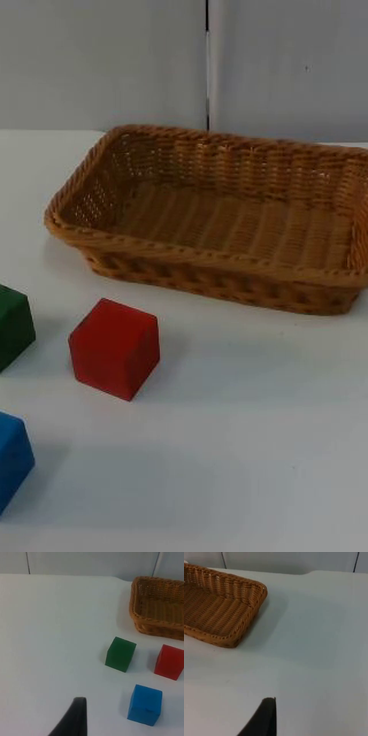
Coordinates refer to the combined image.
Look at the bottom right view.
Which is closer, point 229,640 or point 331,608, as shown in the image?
point 229,640

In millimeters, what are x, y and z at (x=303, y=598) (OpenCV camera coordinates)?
(75, -122, 632)

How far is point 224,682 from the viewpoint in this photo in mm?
492

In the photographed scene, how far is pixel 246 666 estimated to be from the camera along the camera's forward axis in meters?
0.514

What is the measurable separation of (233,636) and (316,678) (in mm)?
192

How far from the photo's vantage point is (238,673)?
50.4 centimetres

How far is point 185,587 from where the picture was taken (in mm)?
667

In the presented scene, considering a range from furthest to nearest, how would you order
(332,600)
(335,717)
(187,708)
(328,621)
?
(332,600)
(328,621)
(187,708)
(335,717)

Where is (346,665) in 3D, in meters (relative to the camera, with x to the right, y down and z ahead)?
(0.152, 0.045, 0.501)

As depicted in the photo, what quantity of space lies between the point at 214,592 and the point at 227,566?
156mm

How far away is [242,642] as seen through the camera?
555 mm

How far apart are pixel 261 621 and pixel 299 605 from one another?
112 mm

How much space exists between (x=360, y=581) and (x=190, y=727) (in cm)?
56.1

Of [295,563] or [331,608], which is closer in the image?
[331,608]

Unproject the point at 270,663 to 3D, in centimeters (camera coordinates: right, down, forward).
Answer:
(-1.2, 4.4, 51.4)

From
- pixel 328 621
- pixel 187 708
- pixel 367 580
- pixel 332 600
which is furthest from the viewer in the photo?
pixel 367 580

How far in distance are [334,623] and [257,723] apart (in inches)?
20.27

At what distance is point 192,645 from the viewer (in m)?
0.558

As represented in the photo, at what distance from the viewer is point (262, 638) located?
21.96 inches

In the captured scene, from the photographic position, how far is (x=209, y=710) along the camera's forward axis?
0.458 m

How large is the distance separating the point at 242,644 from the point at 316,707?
8.85 inches

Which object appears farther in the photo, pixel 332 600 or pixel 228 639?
pixel 332 600

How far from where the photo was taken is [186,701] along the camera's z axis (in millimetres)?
473
